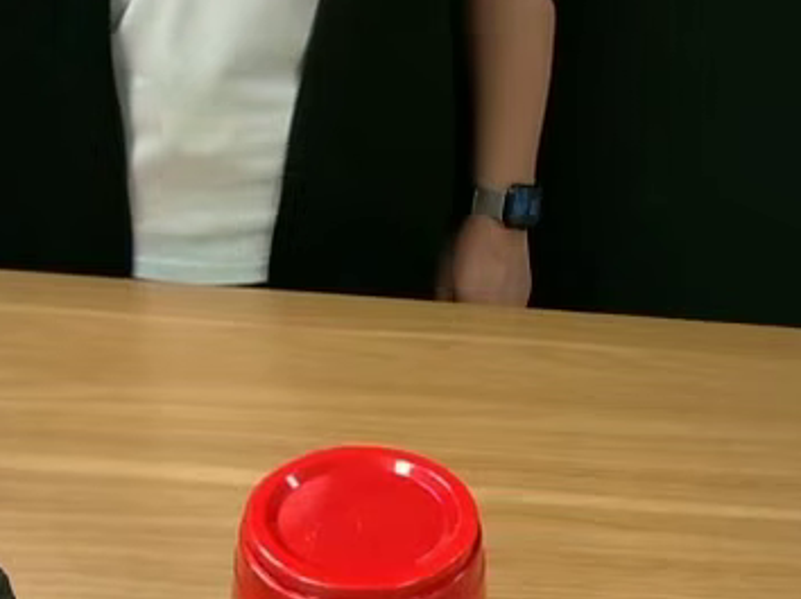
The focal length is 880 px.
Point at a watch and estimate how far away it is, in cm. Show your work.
Pixel: (512, 206)
Edges: (474, 207), (541, 207)
Apparent size = 541 - 474 = 67 px
Real size: about 5.5 cm
Distance from the camera = focal length * real size / apparent size = 880 * 5.5 / 67 = 72.2 cm
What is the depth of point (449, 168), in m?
0.676
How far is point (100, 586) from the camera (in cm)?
35.8
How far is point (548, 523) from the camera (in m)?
0.414
